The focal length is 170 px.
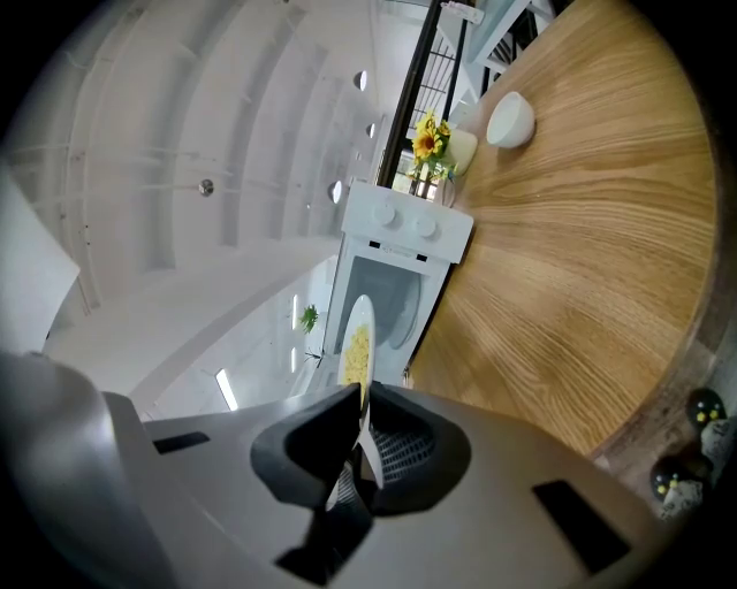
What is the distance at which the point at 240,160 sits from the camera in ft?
7.17

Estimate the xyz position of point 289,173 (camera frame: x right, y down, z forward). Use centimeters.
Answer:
(-189.8, -304.9, 348.0)

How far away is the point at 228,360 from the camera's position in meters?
2.82

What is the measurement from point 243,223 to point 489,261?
3.90 meters

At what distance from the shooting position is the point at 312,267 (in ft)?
11.84

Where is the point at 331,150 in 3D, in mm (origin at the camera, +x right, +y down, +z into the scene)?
(-1089, -4418, 4190)

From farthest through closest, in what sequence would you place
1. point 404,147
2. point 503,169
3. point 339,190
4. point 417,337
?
point 339,190, point 404,147, point 417,337, point 503,169

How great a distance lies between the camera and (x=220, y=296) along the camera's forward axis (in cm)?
155.3

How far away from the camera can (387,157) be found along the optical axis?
67.6cm

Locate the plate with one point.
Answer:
[358,338]

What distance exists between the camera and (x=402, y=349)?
0.44m

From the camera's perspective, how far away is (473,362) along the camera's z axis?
225 millimetres

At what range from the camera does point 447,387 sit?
10.67 inches

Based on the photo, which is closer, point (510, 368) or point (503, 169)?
point (510, 368)

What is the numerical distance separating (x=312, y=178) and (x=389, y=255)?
530.2cm

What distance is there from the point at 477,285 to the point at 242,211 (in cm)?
389.8

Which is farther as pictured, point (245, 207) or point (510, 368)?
point (245, 207)

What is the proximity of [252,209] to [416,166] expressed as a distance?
3.76 meters
